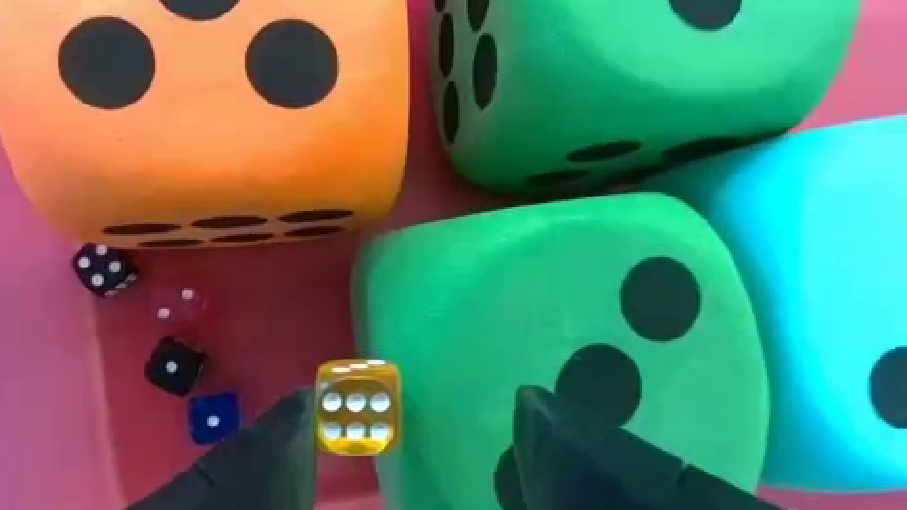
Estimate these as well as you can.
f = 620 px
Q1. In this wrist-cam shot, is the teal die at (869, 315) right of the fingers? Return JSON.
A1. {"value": true}

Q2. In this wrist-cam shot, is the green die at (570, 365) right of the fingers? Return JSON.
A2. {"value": true}

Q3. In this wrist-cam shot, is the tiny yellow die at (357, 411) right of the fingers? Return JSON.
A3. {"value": false}

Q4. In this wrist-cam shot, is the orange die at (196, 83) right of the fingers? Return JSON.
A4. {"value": false}

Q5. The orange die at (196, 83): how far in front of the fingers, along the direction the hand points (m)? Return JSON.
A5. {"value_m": 0.020}

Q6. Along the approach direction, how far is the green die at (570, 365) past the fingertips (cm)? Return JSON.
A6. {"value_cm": 1.1}

